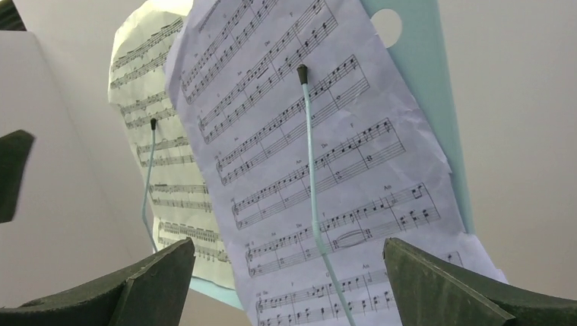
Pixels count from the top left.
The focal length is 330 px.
### What depth would a depth sensor at the camera report for the surface at (x=438, y=76)?
a: 6.9 in b: 27.6 in c: 17.4 in d: 11.0 in
a: 6.9 in

### what depth is the surface at (x=515, y=311) at
a: 2.4 in b: 1.2 in
a: 2.4 in

### Along the viewing direction, how far away is the surface at (x=89, y=52)?
a: 44.1 in b: 30.9 in
b: 30.9 in

